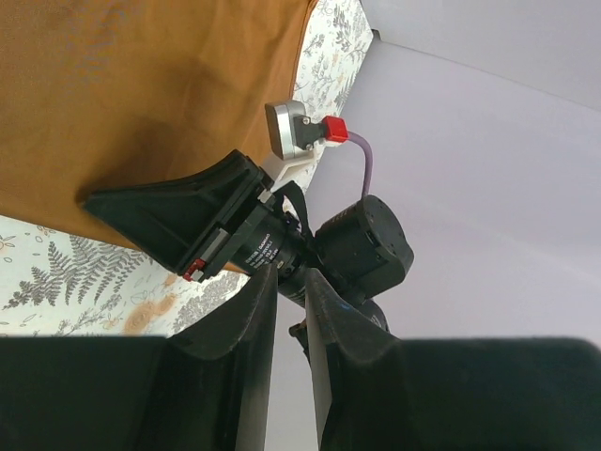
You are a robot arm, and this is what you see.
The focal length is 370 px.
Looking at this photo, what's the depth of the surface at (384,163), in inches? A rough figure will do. roughly 28 inches
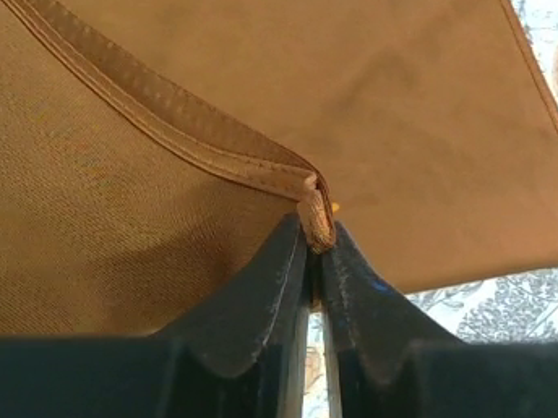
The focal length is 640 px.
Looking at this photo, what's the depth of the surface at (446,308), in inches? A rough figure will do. roughly 12 inches
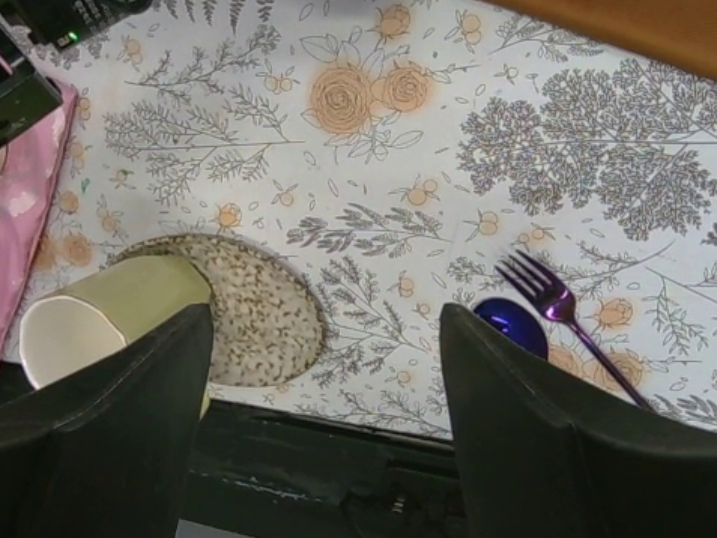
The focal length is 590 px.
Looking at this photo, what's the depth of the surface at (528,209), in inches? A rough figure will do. roughly 14 inches
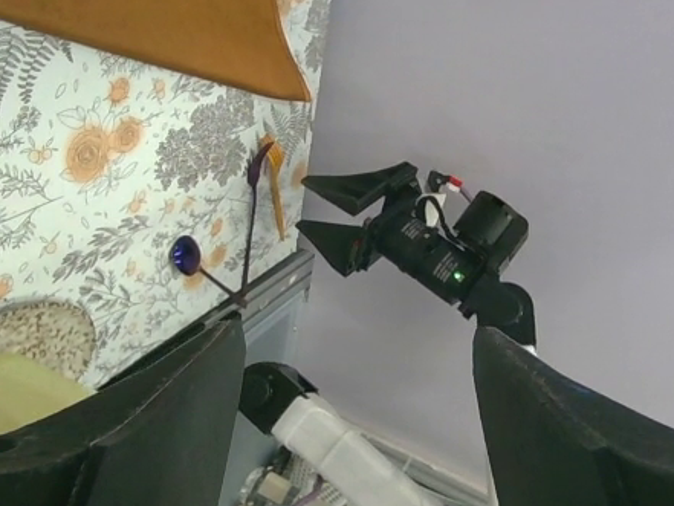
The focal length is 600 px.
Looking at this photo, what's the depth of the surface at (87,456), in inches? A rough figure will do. roughly 3 inches
